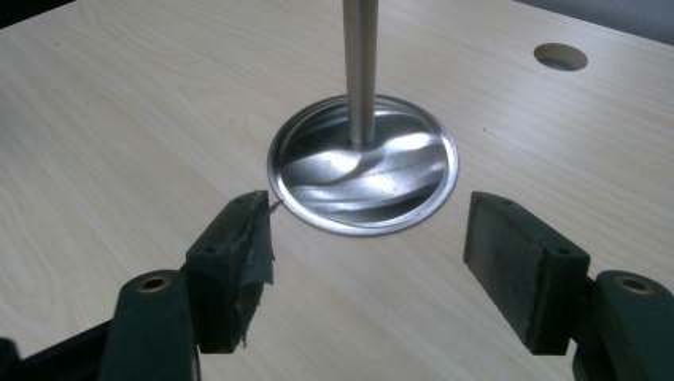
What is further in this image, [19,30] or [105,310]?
[19,30]

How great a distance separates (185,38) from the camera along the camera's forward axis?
38.4 centimetres

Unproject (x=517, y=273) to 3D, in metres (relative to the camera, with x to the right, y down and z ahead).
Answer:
(0.041, 0.019, 0.078)

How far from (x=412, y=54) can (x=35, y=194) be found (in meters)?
0.353

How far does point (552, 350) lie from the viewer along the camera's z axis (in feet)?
0.239

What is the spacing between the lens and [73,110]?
321mm

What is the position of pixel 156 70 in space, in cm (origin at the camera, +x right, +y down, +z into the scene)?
(-18.4, -12.2, 35.1)

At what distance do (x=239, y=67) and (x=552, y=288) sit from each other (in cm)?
34.4

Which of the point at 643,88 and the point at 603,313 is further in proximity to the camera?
the point at 643,88

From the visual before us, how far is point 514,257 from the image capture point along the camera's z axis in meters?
0.080

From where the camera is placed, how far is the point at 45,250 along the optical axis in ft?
0.777

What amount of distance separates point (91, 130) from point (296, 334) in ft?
0.850

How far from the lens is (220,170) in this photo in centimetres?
27.2

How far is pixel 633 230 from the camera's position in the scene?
22.9 cm

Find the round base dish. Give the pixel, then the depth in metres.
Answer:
(364,162), 0.265 metres

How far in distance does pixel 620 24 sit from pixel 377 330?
2354 millimetres

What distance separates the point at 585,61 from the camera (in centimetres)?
34.3

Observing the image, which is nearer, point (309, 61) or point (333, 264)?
point (333, 264)
